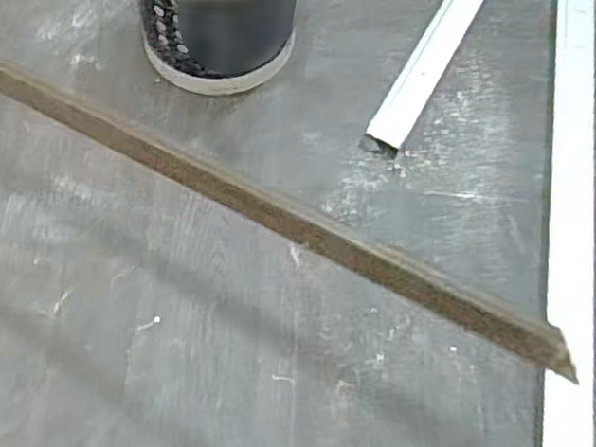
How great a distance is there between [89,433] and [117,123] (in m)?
0.309

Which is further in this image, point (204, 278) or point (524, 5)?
point (524, 5)

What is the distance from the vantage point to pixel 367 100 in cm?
72.7

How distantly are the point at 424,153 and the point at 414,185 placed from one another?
0.038m

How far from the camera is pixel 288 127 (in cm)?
71.1

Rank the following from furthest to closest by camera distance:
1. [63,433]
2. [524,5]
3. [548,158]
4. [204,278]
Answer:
[524,5], [548,158], [204,278], [63,433]

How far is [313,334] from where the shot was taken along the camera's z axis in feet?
2.106

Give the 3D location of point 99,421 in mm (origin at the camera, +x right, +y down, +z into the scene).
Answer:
(-180, 178, 597)

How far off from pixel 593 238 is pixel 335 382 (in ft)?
0.928

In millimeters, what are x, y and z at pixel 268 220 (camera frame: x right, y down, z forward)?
(-20, -3, 415)

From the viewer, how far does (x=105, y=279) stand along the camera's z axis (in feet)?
2.081

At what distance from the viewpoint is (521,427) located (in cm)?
62.3

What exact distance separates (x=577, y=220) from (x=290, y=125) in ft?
0.975

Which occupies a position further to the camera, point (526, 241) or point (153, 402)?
point (526, 241)

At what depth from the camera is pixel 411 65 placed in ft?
2.435

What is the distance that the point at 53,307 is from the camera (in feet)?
2.047

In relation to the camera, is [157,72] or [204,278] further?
[157,72]

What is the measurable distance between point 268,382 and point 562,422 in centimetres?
24.8

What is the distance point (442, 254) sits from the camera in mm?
688

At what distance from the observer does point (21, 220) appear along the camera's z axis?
2.140 feet

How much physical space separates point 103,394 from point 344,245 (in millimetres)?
322

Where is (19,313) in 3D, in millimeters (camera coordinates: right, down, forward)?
(-270, 88, 619)

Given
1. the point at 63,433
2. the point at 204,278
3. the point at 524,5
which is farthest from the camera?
the point at 524,5
